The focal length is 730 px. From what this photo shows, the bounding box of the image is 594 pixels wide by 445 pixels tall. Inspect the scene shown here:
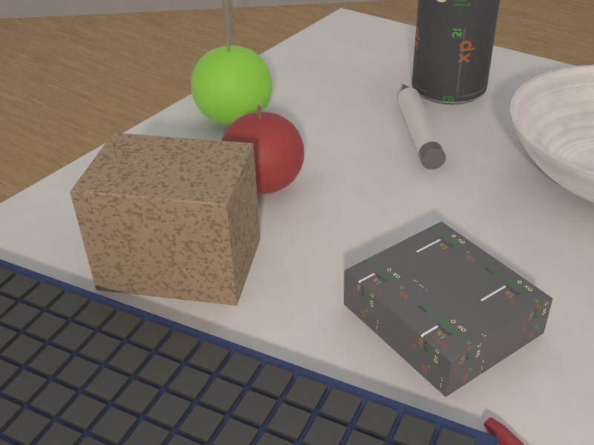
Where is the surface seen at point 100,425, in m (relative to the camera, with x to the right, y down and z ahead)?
(-0.095, 0.098, 0.352)

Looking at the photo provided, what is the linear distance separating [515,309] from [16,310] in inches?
11.00

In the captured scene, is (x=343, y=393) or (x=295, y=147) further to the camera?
(x=295, y=147)

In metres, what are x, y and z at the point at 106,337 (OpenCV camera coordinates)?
(-0.104, 0.063, 0.398)

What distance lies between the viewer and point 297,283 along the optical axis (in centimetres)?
45.3

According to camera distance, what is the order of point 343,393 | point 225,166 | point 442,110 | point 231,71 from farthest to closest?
point 442,110, point 231,71, point 225,166, point 343,393

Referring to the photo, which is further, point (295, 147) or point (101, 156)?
point (295, 147)

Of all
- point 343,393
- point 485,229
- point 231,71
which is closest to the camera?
point 343,393

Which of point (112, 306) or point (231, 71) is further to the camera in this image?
point (231, 71)

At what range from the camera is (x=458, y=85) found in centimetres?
61.2

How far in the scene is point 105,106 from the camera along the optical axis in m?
2.487

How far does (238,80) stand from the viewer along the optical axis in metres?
0.568

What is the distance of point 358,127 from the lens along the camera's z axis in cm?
60.2

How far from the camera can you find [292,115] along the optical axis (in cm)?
62.1

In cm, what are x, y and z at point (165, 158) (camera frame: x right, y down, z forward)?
(-7.7, -3.8, 43.0)

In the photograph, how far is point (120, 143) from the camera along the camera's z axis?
1.458ft

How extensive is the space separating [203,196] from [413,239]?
0.131 metres

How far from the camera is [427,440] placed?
13.41 inches

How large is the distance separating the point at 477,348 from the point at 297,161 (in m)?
0.196

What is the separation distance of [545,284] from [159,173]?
9.56 inches

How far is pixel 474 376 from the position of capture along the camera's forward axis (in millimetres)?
388

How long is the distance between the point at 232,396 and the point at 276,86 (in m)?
0.367

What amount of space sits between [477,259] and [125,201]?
0.204 meters
